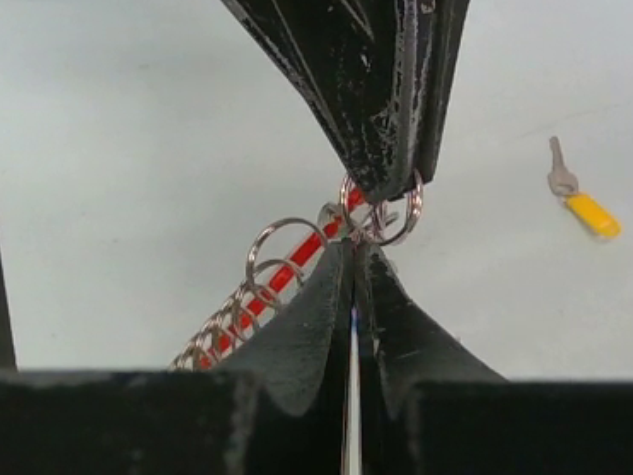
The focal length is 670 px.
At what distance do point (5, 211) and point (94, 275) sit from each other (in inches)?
2.34

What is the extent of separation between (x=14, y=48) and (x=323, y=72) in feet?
1.070

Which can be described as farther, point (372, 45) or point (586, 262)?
point (586, 262)

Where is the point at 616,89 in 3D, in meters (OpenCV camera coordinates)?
(0.263, -0.129, 0.560)

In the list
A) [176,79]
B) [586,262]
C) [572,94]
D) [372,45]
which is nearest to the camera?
[372,45]

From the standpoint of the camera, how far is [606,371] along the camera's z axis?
45.3 cm

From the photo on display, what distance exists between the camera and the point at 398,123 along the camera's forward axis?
5.33 inches

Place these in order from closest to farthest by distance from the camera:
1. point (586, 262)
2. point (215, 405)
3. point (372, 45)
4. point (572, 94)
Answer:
point (215, 405)
point (372, 45)
point (586, 262)
point (572, 94)

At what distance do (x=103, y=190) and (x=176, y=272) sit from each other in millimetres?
64

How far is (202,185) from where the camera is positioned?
0.409 m

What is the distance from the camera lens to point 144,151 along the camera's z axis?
40.6 centimetres

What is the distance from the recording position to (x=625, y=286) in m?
0.485

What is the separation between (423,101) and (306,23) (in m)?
0.031

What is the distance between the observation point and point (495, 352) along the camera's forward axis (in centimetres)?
43.2

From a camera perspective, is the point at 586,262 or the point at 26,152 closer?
the point at 26,152

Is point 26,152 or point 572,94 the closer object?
point 26,152

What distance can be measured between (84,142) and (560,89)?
0.374 m

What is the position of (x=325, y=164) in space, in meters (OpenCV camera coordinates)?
(0.006, -0.049, 0.441)

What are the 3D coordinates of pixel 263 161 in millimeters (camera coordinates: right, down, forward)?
(-33, -49, 427)

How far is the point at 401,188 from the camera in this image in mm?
145

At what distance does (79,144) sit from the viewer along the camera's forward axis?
1.295 ft

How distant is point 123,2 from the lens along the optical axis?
0.436 metres
